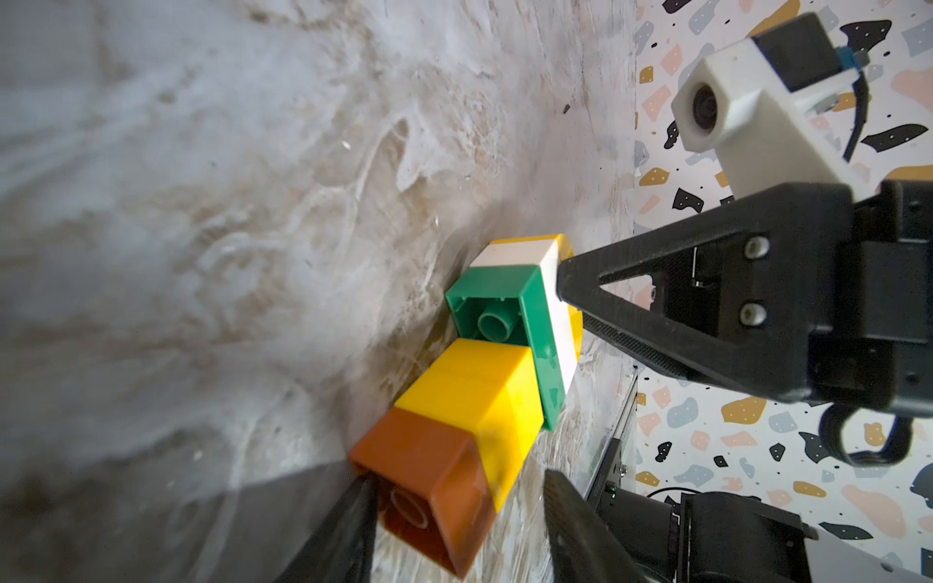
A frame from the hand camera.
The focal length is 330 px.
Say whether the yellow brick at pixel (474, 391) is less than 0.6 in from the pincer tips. No
